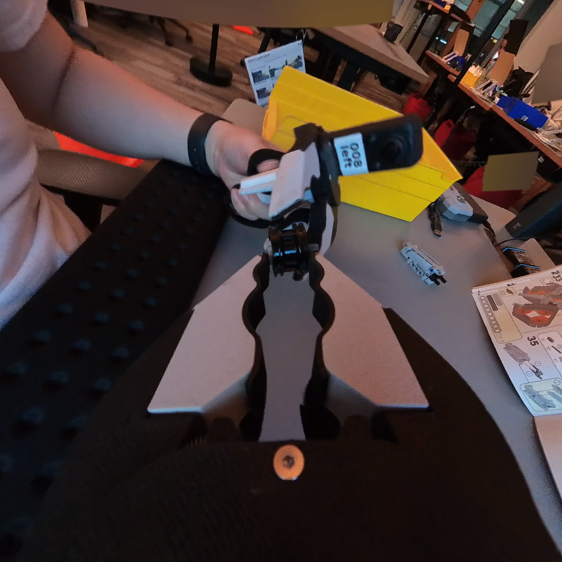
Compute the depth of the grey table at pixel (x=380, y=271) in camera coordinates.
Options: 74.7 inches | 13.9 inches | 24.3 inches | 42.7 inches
13.9 inches
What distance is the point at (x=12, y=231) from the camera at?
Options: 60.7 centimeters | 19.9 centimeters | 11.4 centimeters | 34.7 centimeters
19.9 centimeters
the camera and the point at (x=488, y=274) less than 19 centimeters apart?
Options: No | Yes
No
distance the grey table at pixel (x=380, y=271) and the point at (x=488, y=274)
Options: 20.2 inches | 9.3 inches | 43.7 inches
9.3 inches
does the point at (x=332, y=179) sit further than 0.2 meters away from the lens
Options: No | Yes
Yes
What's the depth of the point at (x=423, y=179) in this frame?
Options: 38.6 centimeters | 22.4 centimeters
38.6 centimeters
